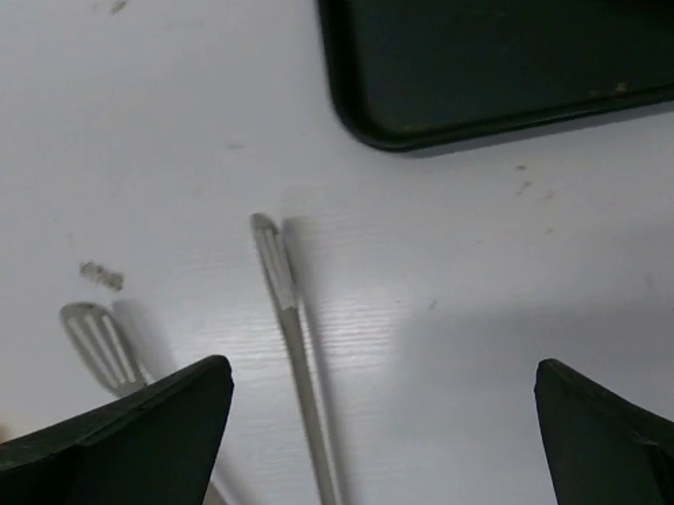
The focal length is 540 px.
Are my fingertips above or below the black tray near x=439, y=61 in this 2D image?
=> The fingertips appear below the black tray near x=439, y=61 in the 2D image.
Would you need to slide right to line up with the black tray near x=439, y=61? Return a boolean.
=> True
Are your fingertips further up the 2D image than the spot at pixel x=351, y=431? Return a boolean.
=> True.
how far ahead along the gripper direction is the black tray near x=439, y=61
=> About 0.215 m, forward only.
